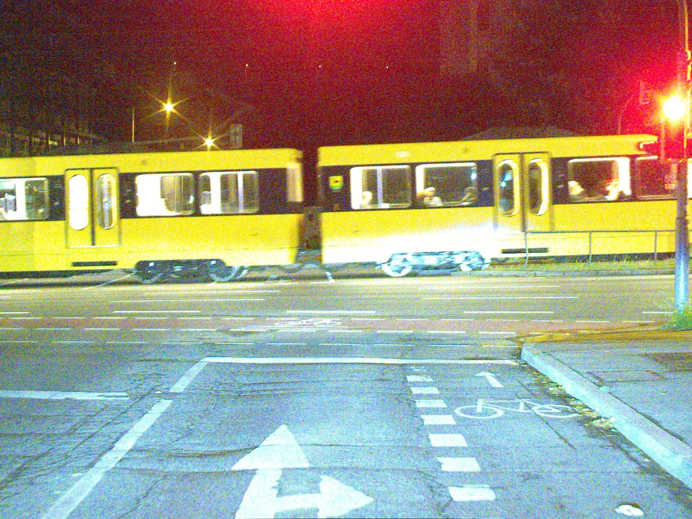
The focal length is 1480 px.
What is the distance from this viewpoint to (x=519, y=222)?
123 feet

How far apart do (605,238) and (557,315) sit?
13716 mm

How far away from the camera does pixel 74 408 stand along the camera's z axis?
11776 mm

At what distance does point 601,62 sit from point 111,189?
31862 mm

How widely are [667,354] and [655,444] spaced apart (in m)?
5.82

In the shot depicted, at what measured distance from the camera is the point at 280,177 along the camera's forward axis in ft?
126

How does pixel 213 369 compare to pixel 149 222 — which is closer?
pixel 213 369

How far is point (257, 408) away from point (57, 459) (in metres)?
3.01

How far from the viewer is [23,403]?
39.6 ft

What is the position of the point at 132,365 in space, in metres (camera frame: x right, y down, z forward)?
(-2.21, 1.09, 15.36)

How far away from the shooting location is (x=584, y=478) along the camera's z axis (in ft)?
28.9

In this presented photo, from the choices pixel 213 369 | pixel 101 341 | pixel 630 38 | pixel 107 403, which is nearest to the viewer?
pixel 107 403

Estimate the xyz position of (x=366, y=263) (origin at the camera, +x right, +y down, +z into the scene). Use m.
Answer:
(0.53, 0.11, 38.57)

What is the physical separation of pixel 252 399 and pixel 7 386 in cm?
224

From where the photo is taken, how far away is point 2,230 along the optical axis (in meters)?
39.1

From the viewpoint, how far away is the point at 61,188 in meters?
39.0

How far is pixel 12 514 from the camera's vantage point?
7.62 m

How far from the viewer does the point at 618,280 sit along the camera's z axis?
32835 millimetres

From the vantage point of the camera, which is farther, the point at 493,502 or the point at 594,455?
the point at 594,455

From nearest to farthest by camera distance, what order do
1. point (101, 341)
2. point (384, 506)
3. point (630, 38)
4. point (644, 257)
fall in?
point (384, 506), point (101, 341), point (644, 257), point (630, 38)

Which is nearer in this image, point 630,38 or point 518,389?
point 518,389

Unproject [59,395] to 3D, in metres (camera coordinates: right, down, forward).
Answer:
(-2.45, 1.15, 12.69)

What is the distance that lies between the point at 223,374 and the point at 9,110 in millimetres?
58559
